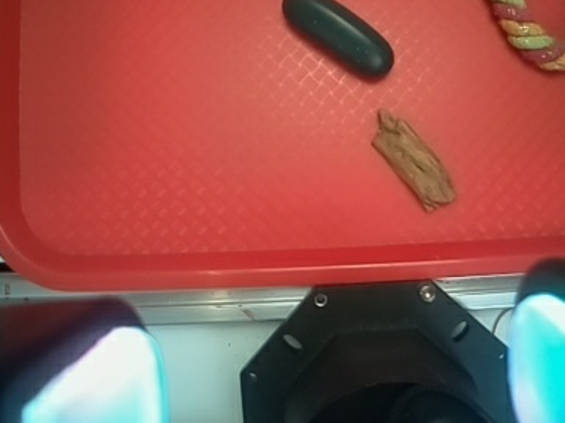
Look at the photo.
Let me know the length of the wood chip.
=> 0.064 m
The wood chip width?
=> 0.023 m
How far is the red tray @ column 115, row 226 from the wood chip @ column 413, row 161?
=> 0.178 m
